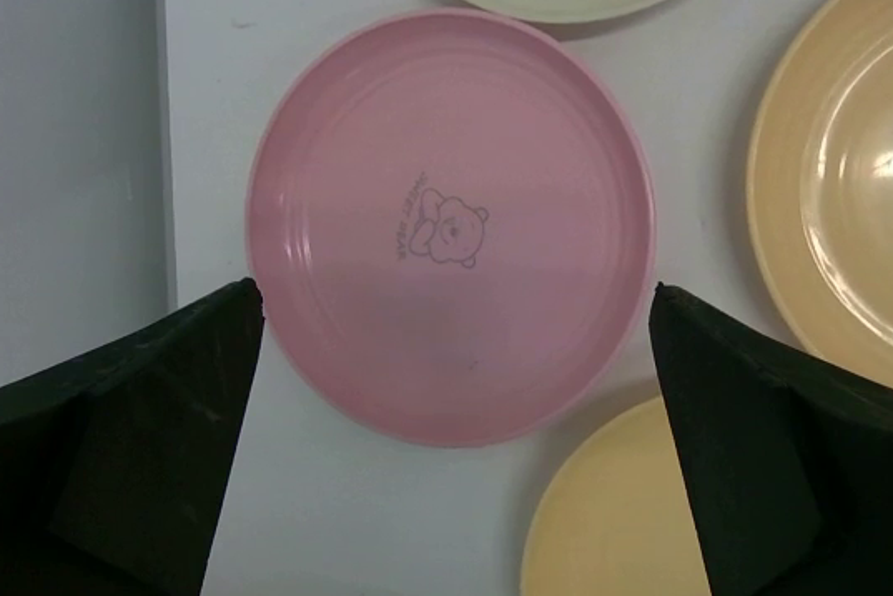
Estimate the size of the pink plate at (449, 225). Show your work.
Actual span ≈ 19.9 cm
Edge pixels: (450, 10), (450, 445)
Span in the image = 445 - 10 = 435 px
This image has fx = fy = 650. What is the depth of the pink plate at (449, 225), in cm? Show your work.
Distance = focal length * actual span / span in the image = 650 * 19.9 / 435 = 29.7 cm
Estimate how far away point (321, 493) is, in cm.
34.2
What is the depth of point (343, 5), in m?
0.335
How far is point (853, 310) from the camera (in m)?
0.261
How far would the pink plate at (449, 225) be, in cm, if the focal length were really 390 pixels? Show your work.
Distance = focal length * actual span / span in the image = 390 * 19.9 / 435 = 17.8 cm
